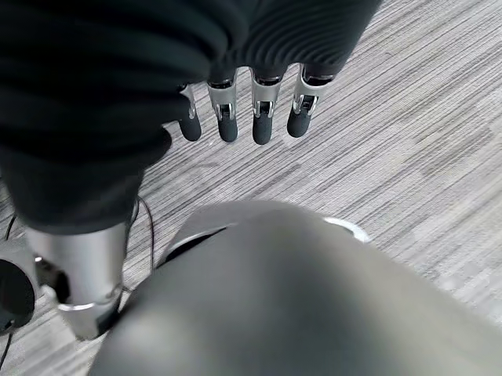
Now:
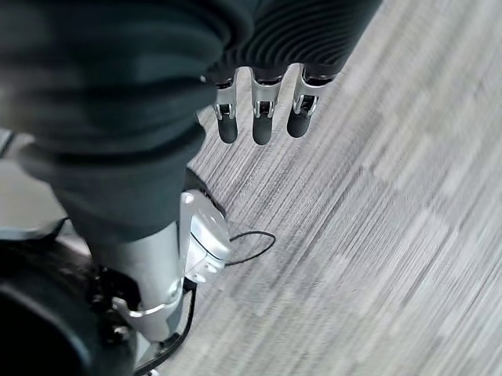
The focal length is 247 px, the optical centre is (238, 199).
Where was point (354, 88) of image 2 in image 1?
[424, 237]
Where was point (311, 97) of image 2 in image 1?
on the gripper
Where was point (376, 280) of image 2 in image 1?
out of view
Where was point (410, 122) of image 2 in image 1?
[462, 294]
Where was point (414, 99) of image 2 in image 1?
[475, 273]
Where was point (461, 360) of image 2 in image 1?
out of view
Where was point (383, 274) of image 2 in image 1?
out of view
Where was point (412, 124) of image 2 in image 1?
[462, 297]
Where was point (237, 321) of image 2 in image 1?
out of view
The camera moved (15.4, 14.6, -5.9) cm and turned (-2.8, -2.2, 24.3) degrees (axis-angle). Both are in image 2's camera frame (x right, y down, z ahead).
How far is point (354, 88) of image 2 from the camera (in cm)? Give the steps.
Match in image 1: (424, 237)
Lens distortion: small
Without the rotation = (424, 237) rotated by (2.8, 2.2, -24.3) degrees = (436, 142)
Disparity in x = 436 − 354 = 82 px
Pixels from centre = 436 − 238 = 198 px
Depth = (focal length × move right − pixels from centre × move ahead) ÷ disparity = (247 × 15.4 − 198 × (-5.9)) ÷ 82 = (3803.8 − (-1168.2)) ÷ 82 = 4972 ÷ 82 = 60.6 cm
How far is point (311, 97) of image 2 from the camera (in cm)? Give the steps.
Match in image 1: it moves with the camera, so can't triangulate
Depth ≈ 14.2 cm
